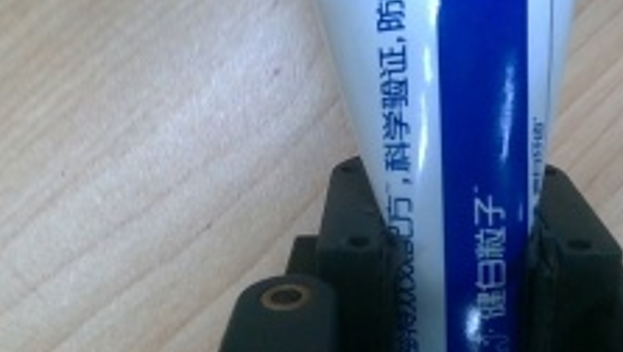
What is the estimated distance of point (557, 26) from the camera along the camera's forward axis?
0.258 ft

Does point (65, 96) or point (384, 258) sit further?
point (65, 96)

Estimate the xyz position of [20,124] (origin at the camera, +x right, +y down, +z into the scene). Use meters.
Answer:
(-0.066, -0.011, 0.152)

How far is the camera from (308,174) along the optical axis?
14.8cm

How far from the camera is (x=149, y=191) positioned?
0.150 meters

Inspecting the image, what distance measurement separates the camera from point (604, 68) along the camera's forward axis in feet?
0.472

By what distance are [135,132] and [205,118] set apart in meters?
0.016

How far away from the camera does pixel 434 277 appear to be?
84 millimetres

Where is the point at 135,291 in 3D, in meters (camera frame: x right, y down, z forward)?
(-0.041, 0.028, 0.150)

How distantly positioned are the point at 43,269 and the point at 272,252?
2.08 inches

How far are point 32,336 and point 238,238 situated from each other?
0.053 metres

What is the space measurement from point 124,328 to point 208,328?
0.064ft

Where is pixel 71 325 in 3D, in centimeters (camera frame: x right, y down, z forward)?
(-5.6, 3.5, 15.1)

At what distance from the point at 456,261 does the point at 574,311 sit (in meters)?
0.017

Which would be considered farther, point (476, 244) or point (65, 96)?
point (65, 96)

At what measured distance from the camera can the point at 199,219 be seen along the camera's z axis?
0.489 feet

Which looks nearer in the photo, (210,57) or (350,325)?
(350,325)

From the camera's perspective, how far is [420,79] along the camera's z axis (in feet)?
0.263

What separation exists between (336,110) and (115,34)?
2.11 inches

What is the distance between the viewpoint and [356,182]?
101 mm

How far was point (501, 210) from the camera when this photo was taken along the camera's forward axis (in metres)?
0.082
